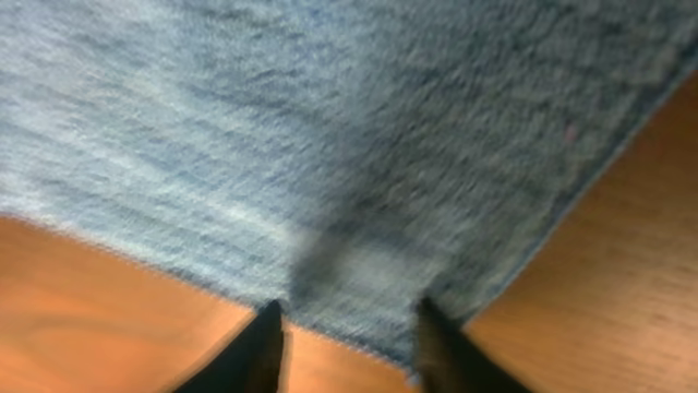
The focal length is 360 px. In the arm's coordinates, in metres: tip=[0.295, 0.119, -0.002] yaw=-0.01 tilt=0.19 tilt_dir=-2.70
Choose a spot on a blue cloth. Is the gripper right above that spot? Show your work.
Blue cloth: at (333, 154)
Going straight down, the gripper lands at: (351, 296)
Gap right in the image ≈ -0.005 m
Gap up in the image ≈ 0.045 m
Image right, in the arm's axes = (cos(yaw), sin(yaw)) = (cos(-0.01), sin(-0.01)) = (1.000, -0.010)
Image up, in the arm's axes = (-sin(yaw), cos(yaw)) = (0.010, 1.000)
Move = gap right × image right + gap up × image up = -0.005 × (1.000, -0.010) + 0.045 × (0.010, 1.000) = (-0.005, 0.045) m
New position = tip + move = (0.295, 0.119) + (-0.005, 0.045) = (0.290, 0.164) m
Distance to move = √((-0.005)² + 0.045²) = 0.045 m
Lined up (within 0.02 m)? 0.045 ≥ 0.02, so no
